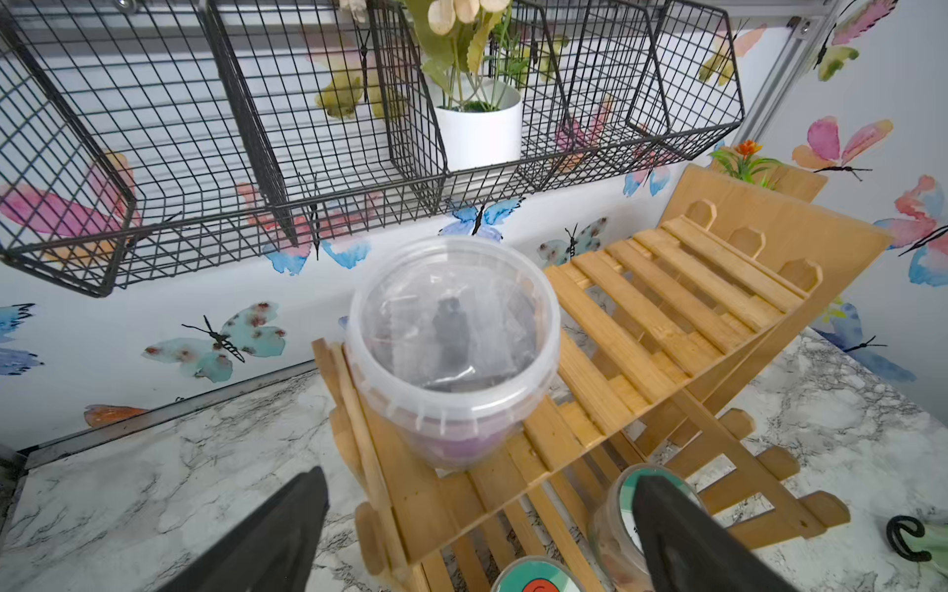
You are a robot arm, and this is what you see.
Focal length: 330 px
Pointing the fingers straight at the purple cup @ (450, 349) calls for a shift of 0.008 meters left and 0.032 meters up.
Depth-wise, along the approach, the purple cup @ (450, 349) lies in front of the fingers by 0.019 meters.
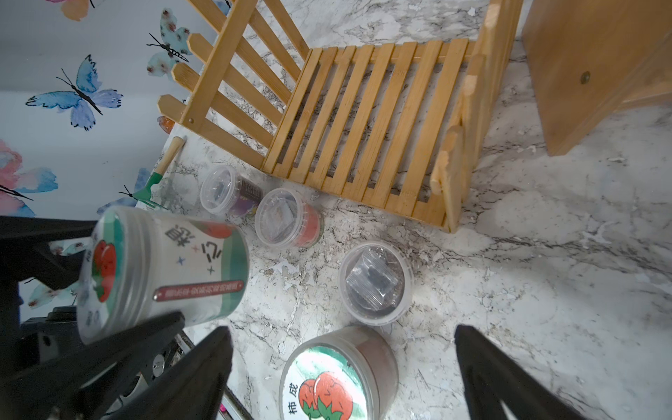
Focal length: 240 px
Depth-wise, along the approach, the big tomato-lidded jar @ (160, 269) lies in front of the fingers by 0.048 meters.
